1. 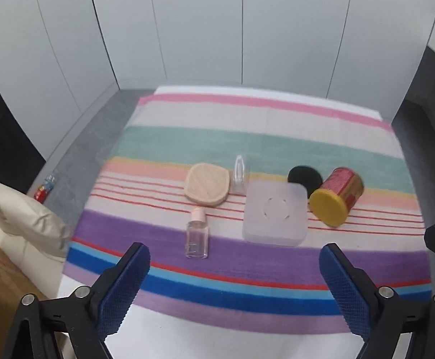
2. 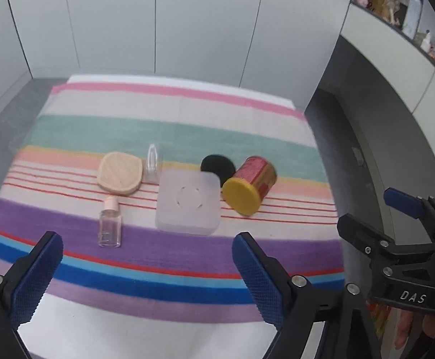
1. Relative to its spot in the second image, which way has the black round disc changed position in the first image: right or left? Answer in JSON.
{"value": "right"}
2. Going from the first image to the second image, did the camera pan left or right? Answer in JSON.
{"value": "right"}
